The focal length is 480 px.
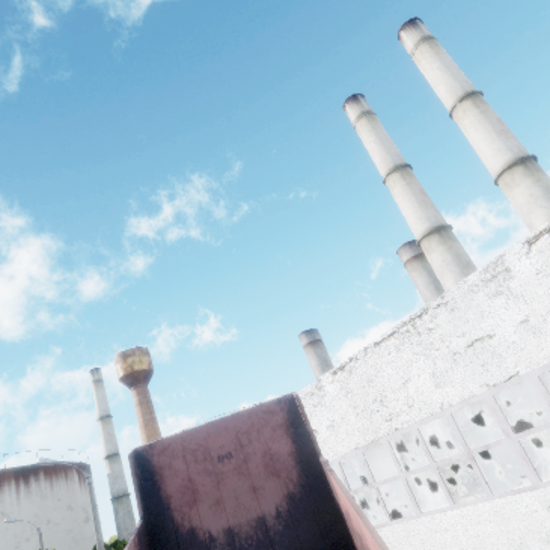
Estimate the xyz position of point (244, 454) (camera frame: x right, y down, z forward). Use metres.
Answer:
(-0.55, 3.08, 8.11)

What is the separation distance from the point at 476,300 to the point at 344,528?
7945 mm

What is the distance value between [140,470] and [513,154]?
104ft

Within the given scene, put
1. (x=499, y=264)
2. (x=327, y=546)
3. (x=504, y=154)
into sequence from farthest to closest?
(x=504, y=154) → (x=499, y=264) → (x=327, y=546)

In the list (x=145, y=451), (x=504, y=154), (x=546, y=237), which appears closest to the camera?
(x=145, y=451)

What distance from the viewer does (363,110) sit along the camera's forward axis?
4235 cm

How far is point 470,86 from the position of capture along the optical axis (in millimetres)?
35225

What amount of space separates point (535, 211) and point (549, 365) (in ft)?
71.5

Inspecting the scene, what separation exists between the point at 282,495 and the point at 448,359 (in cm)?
794

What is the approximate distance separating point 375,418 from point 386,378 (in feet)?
4.75

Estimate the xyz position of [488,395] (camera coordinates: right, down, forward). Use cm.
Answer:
(552, 321, 1319)

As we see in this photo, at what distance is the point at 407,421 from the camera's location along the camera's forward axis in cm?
1515

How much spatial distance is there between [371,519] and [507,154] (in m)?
24.3

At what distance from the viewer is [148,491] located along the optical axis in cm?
787

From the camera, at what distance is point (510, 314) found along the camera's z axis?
12.7 m

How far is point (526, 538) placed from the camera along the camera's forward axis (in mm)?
12422

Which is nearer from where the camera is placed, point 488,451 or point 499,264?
point 499,264

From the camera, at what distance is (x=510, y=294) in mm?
12715

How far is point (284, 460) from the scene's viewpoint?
26.4 ft

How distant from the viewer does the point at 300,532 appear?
748 cm

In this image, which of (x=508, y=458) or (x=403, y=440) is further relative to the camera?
(x=403, y=440)

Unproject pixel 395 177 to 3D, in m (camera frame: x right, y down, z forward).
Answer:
(9.20, -7.59, 39.33)

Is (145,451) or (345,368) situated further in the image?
(345,368)
